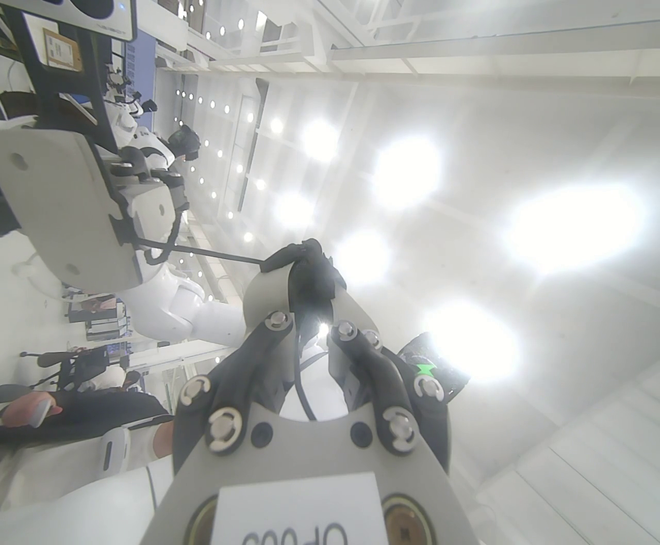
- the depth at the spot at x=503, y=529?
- ~3.97m
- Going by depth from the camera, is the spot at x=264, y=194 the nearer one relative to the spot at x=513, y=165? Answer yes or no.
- no
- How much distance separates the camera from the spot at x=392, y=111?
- ~4.27m
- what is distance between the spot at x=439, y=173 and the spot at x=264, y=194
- ~3.77m
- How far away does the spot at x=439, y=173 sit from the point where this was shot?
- ~4.08m
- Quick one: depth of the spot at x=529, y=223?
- ~3.67m
